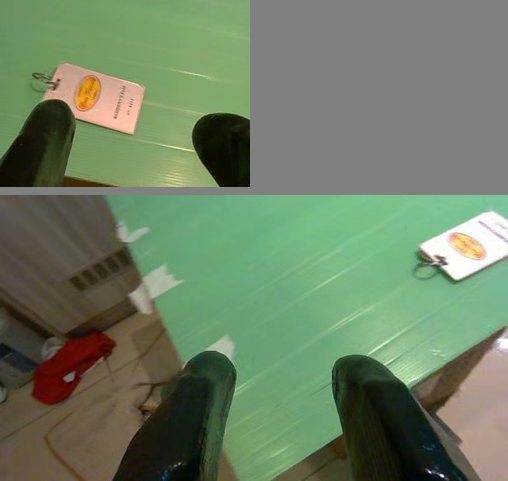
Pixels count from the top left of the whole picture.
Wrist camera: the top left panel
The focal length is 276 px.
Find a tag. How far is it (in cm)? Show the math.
Position in the image: (95, 96)
Edges: (54, 85), (139, 110)
Size in pixels = √((139 − 54)² + (110 − 85)²) = 89 px
Physical size ≈ 7.0 cm
Depth = focal length × physical size / size in pixels = 276 × 7.0 / 89 = 21.7 cm
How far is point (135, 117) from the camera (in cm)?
21.2
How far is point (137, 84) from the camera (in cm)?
22.8
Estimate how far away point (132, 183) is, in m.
0.19
